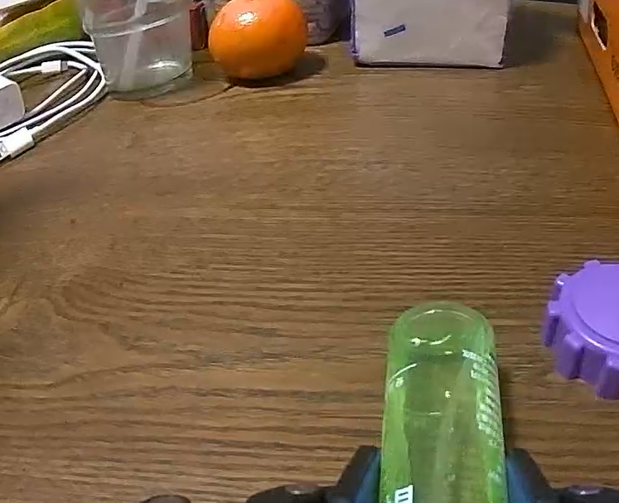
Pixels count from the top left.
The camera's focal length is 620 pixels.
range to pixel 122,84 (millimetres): 400
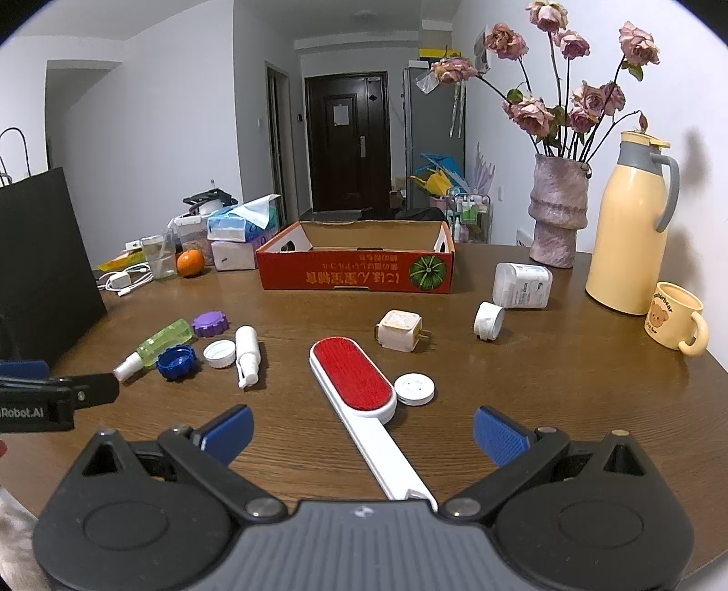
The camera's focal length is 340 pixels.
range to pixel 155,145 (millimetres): 2430
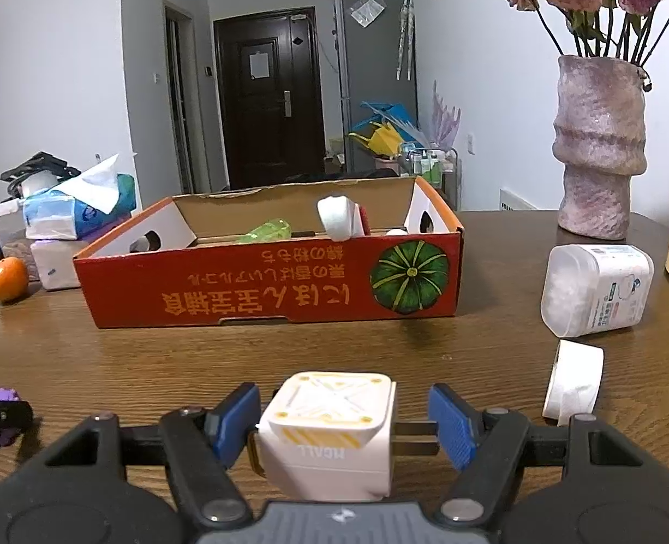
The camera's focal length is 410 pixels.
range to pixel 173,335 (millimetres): 319
